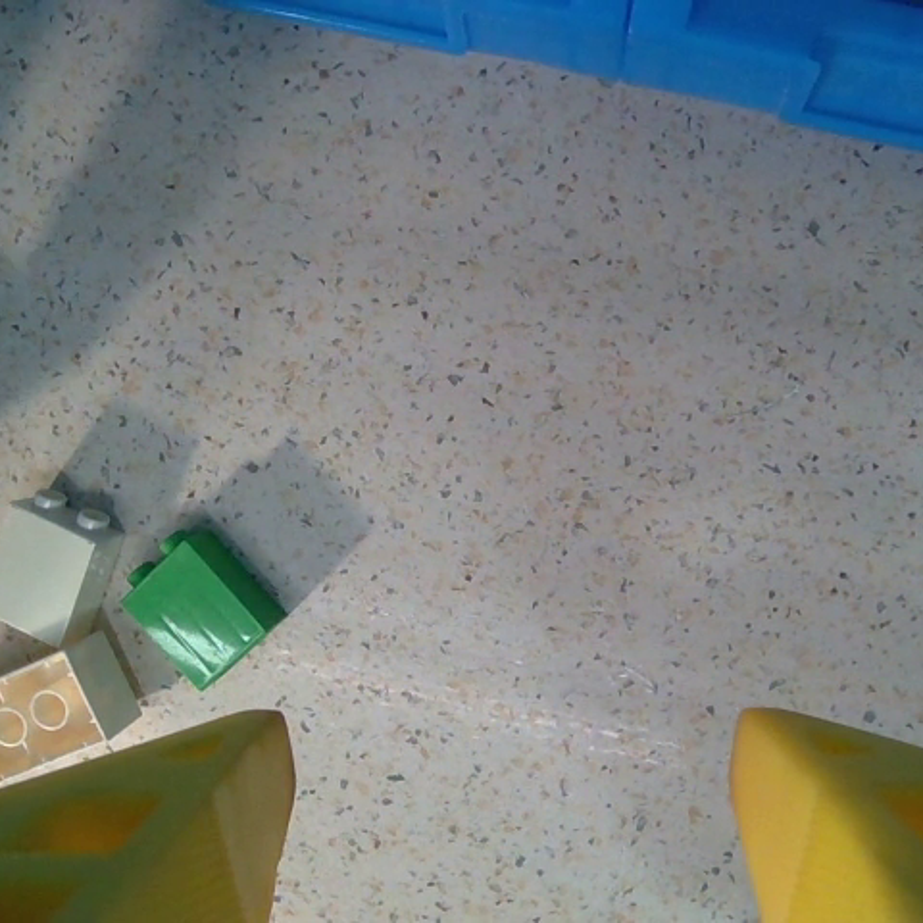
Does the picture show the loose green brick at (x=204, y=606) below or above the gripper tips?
The loose green brick at (x=204, y=606) appears above the gripper tips in the picture.

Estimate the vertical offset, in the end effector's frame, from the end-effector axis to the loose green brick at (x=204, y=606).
The gripper's vertical error to the loose green brick at (x=204, y=606), expressed in its own frame, is 6.7 cm down.

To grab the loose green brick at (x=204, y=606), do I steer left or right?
Looks like left.

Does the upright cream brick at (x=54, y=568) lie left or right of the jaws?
It's left for the upright cream brick at (x=54, y=568).

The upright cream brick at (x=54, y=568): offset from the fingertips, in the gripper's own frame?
Go 14.1 cm to the left, 5.9 cm down and 12.7 cm forward.

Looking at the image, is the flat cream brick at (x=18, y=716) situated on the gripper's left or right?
The answer is left.

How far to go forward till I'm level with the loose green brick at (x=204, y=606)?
About 11.9 cm, forward only.

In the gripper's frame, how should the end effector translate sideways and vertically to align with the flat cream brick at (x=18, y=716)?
Aligning the claw with the flat cream brick at (x=18, y=716) in the tool frame takes 15.3 cm to the left and 10.1 cm down.

